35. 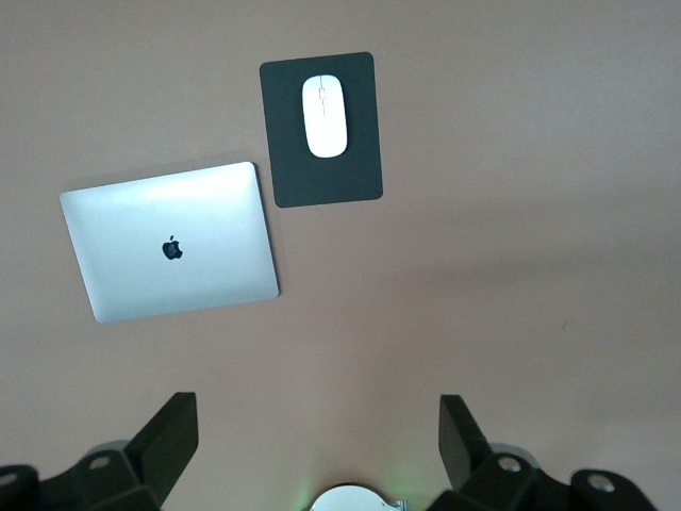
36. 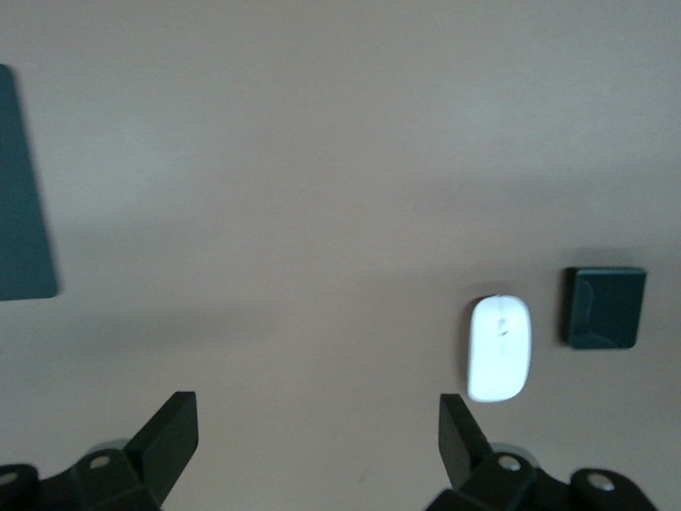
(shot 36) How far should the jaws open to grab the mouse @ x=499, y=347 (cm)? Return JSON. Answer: {"value_cm": 6.2}
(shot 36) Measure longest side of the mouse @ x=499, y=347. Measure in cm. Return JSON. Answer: {"value_cm": 11.0}
